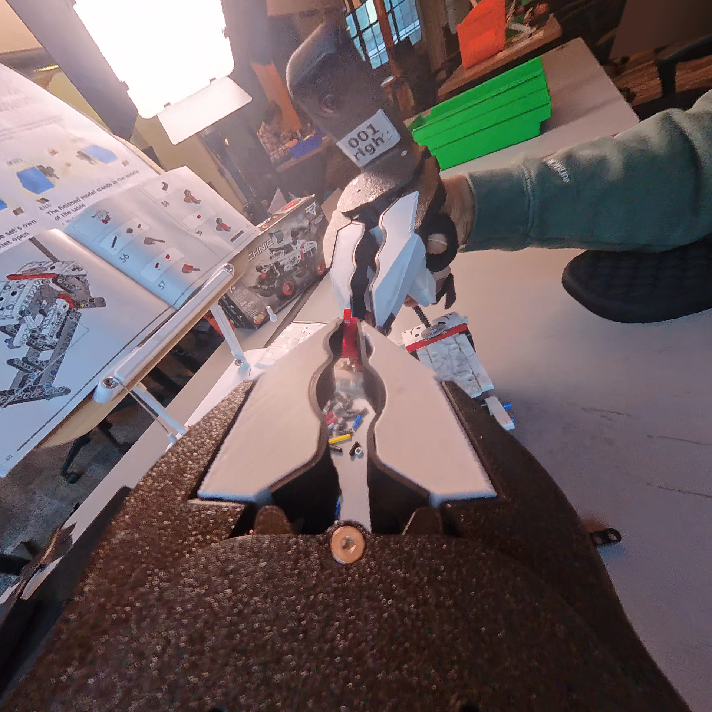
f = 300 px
For my depth test, please say which of the toy box at <277, 266> and the open instruction booklet at <96, 250> is the farther object.
The toy box sits farther back.
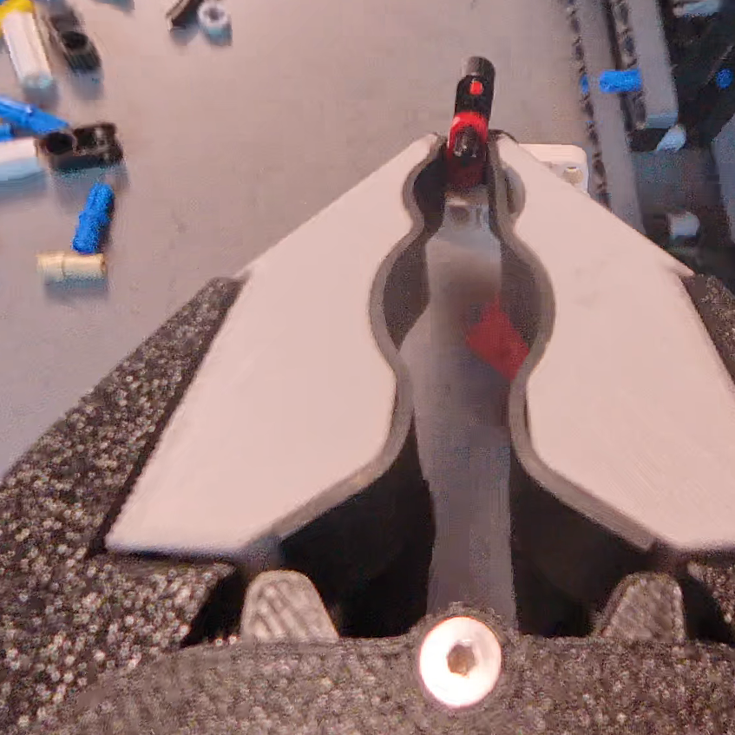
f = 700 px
For my depth test, please say which of the spot at pixel <344, 50> and the spot at pixel <659, 576> is the farther object.
The spot at pixel <344, 50> sits farther back.
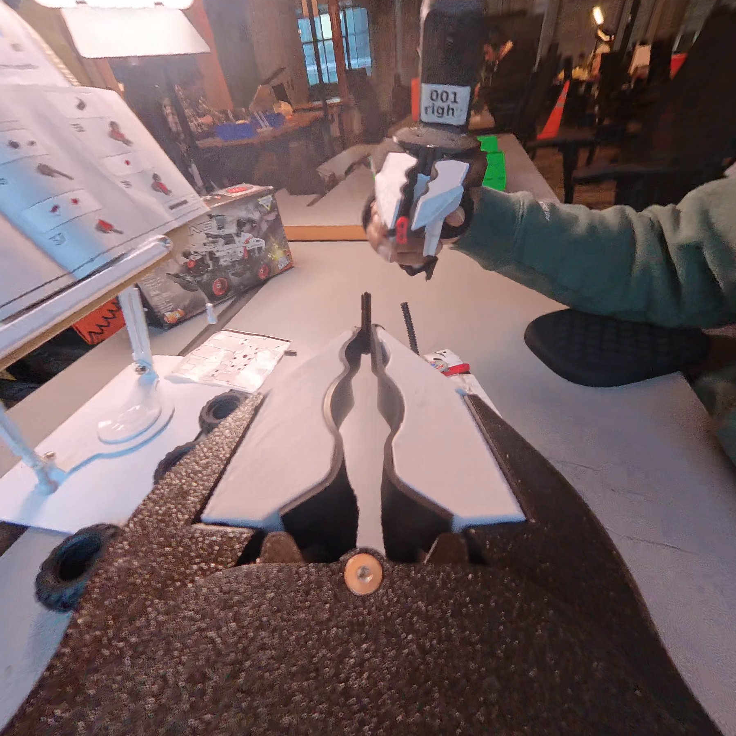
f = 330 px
For my depth test, please say which of the thin black axle at <365, 314> and the grey table at <574, 441> is the farther object.
The grey table sits farther back.
